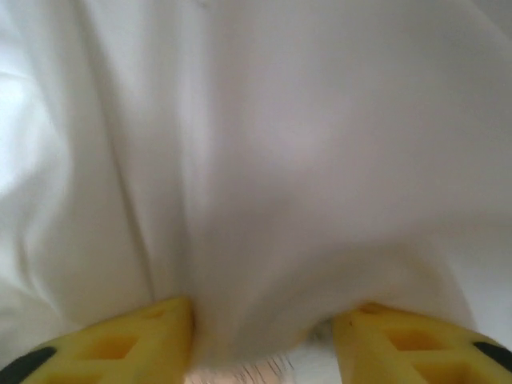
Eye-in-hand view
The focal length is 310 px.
- Quick check: fingertips to the white fabric @ (x=285, y=163), along the approach axis, how far? No need to be exact. Write numbers in words.
- thirteen millimetres
- Is the robot's tool lined up with the white fabric @ (x=285, y=163), allowing 20 millimetres of error? True or false?
- false
